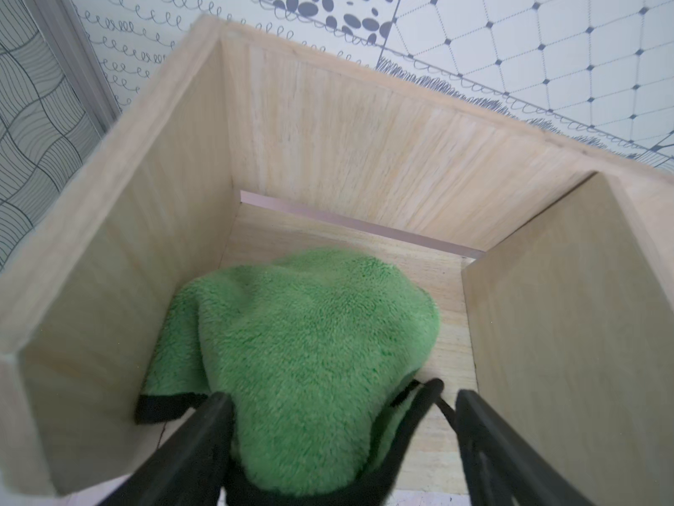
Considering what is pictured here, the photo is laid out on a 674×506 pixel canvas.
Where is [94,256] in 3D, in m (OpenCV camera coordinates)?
(-0.058, 0.001, 0.070)

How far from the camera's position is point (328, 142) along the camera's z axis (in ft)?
0.474

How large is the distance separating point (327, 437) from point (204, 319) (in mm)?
58

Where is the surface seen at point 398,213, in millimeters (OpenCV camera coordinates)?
(40, -24, 183)

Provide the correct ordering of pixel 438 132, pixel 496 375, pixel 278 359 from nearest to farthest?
pixel 278 359, pixel 438 132, pixel 496 375

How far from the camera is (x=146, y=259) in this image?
0.092 metres

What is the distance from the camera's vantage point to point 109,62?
16.09 inches

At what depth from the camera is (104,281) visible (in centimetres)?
7.4

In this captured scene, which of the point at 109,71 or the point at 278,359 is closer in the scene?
the point at 278,359

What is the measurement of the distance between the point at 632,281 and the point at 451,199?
0.284ft

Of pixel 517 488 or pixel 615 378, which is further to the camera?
pixel 615 378

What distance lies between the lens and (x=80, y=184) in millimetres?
73

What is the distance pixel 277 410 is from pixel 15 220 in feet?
1.639

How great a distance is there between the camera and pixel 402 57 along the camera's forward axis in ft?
1.137

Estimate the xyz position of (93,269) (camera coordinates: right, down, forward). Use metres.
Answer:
(-0.059, 0.004, 0.070)

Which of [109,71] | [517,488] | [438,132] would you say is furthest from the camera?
[109,71]

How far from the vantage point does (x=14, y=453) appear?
6.3 cm

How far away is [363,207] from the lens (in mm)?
182

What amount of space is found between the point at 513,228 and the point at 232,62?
18.2cm

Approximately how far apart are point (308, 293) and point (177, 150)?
0.223 feet

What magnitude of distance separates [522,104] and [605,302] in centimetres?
34.9

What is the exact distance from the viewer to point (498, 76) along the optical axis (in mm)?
346

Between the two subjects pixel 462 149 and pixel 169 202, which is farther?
pixel 462 149
